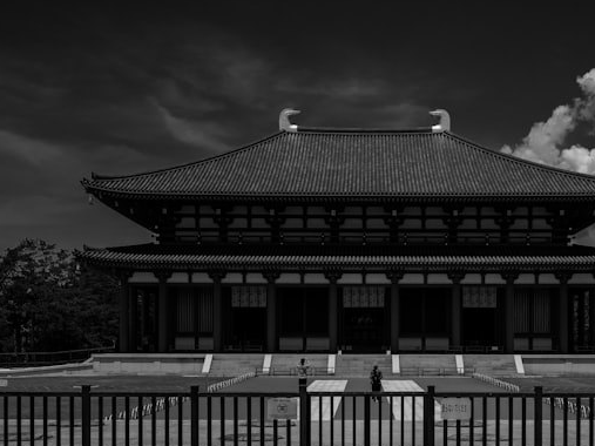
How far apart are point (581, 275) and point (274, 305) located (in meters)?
17.0

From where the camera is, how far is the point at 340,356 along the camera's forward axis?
40.1 metres

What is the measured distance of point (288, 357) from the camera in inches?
1596

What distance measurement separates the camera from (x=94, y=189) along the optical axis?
46.6 metres

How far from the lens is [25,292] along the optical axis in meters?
62.3

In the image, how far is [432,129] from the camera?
53718 mm

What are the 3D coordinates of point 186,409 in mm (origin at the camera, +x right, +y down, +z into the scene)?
(-2743, 4650, 20181)

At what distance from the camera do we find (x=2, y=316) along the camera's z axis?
5854cm

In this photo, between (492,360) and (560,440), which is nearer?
(560,440)

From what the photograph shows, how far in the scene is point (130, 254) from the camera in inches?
1749

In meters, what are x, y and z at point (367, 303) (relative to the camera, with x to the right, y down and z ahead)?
(3.97, 4.53, 44.62)

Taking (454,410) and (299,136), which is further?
(299,136)

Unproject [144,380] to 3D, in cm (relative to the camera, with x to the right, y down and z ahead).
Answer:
(-655, 690, 3551)

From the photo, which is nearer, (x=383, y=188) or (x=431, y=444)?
(x=431, y=444)

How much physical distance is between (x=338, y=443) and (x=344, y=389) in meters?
14.8

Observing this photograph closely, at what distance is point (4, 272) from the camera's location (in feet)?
213

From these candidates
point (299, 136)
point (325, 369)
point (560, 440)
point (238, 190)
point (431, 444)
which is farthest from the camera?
point (299, 136)

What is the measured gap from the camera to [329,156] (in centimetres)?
5101

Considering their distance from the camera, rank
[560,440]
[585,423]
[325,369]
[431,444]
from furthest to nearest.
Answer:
[325,369]
[585,423]
[560,440]
[431,444]

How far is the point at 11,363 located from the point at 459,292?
23.4 m

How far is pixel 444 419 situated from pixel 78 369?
111 feet

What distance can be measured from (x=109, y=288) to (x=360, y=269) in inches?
1481

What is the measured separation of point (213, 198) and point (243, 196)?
5.64ft
